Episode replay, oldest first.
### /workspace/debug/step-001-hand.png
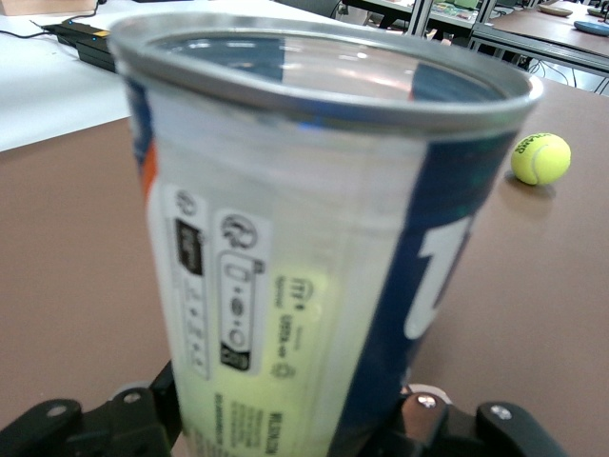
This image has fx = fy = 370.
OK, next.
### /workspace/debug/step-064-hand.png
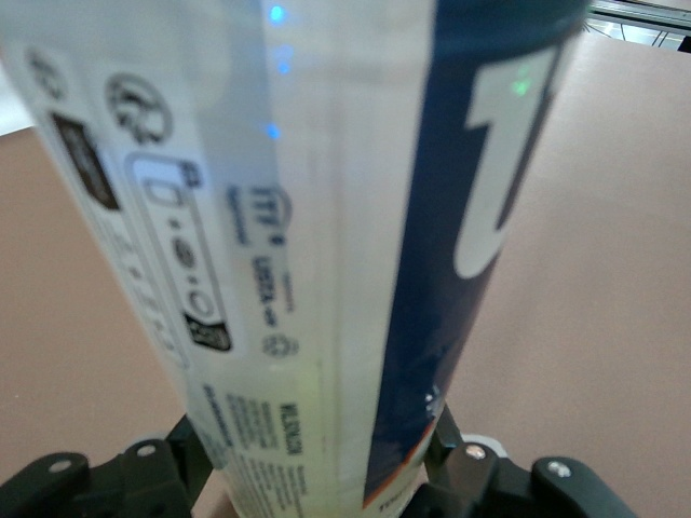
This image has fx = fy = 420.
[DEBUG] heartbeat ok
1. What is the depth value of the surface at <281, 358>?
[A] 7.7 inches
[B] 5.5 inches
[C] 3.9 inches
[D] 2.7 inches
[D] 2.7 inches
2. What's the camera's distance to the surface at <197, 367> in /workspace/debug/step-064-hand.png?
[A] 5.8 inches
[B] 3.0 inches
[B] 3.0 inches
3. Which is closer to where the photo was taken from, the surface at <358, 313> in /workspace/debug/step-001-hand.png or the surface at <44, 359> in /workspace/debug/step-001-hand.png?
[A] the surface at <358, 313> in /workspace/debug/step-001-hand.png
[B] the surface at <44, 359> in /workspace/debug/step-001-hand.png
[A] the surface at <358, 313> in /workspace/debug/step-001-hand.png
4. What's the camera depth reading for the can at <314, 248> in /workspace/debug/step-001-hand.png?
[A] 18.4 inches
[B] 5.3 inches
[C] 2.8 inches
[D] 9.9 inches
[C] 2.8 inches
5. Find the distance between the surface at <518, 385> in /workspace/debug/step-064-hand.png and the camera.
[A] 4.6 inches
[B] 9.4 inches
[B] 9.4 inches
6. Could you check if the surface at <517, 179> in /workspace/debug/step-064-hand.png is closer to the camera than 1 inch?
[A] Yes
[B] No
[B] No
